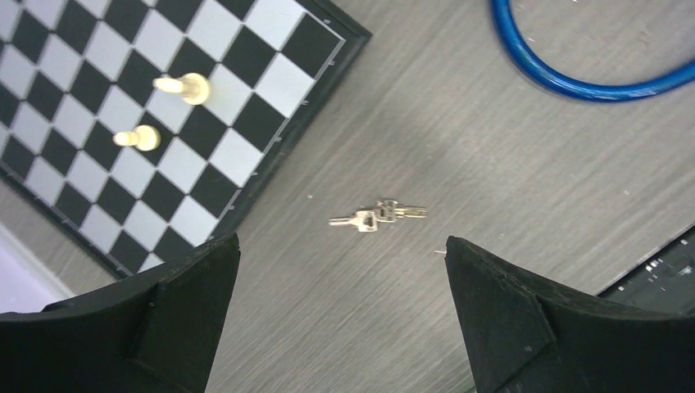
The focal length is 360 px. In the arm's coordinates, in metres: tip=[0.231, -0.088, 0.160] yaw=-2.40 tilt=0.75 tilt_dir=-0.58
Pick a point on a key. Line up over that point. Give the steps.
Key: pixel (363, 220)
Going straight down, the gripper lands at: (382, 193)
Gap right in the image ~ -0.016 m
Gap up in the image ~ -0.022 m
Image right, in the arm's axes = (cos(yaw), sin(yaw)) = (cos(-2.40), sin(-2.40)) = (-0.737, -0.675)
Image up, in the arm's axes = (-sin(yaw), cos(yaw)) = (0.675, -0.737)
Move = gap right * image right + gap up * image up = -0.016 * (-0.737, -0.675) + (-0.022) * (0.675, -0.737) = (-0.003, 0.027) m
Goal = tip + move = (0.231, -0.088) + (-0.003, 0.027) = (0.228, -0.061) m
Length of the move = sqrt((-0.003)**2 + 0.027**2) = 0.027 m
Lined up already (within 0.02 m)? 0.027 >= 0.02, so no
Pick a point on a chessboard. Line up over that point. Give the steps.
Chessboard: pixel (138, 202)
Going straight down, the gripper lands at: (382, 193)
Gap right in the image ~ -0.217 m
Gap up in the image ~ -0.010 m
Image right, in the arm's axes = (cos(yaw), sin(yaw)) = (cos(-2.40), sin(-2.40)) = (-0.737, -0.675)
Image up, in the arm's axes = (-sin(yaw), cos(yaw)) = (0.675, -0.737)
Move = gap right * image right + gap up * image up = -0.217 * (-0.737, -0.675) + (-0.010) * (0.675, -0.737) = (0.153, 0.154) m
Goal = tip + move = (0.231, -0.088) + (0.153, 0.154) = (0.384, 0.066) m
Length of the move = sqrt(0.153**2 + 0.154**2) = 0.217 m
Lined up already (within 0.02 m)? 0.217 >= 0.02, so no
